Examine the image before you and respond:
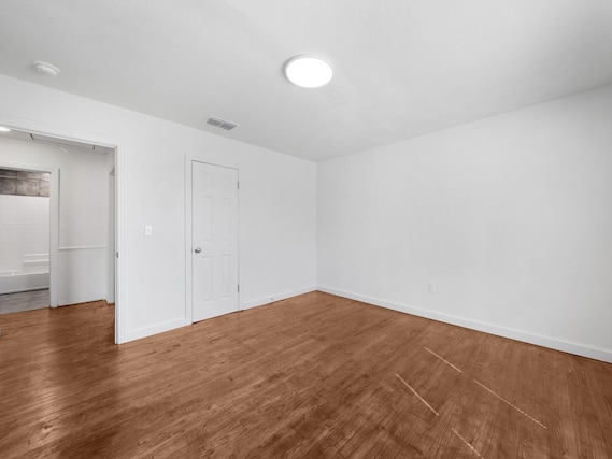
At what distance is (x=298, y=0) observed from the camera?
1.45 metres

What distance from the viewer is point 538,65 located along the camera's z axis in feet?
6.43

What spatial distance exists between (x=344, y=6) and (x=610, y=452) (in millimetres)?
2986

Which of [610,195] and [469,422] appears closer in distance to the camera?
[469,422]

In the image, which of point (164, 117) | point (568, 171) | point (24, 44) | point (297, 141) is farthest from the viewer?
point (297, 141)

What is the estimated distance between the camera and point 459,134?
317 cm

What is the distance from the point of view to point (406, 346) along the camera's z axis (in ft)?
8.71

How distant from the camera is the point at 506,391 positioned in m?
1.87

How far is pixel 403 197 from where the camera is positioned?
3763 mm

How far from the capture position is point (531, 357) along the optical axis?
235 cm

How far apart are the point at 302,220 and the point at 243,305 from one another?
1.88m

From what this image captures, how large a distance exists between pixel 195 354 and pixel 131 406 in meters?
0.76

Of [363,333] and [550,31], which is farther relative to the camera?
[363,333]

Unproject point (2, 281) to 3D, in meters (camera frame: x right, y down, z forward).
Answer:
(-5.44, 0.93, 4.84)

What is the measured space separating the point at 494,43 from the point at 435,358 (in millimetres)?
2674

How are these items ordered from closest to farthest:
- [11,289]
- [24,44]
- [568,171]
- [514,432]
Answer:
[514,432] < [24,44] < [568,171] < [11,289]

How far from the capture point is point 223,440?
153 cm

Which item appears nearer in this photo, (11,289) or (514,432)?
(514,432)

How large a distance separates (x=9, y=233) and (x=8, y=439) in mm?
5877

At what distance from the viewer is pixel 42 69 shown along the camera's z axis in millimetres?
2164

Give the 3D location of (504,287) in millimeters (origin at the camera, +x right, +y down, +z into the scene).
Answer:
(2323, 677, 2811)

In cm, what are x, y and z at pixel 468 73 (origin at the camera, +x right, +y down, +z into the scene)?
(140, -134, 210)

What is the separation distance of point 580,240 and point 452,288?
1355 millimetres
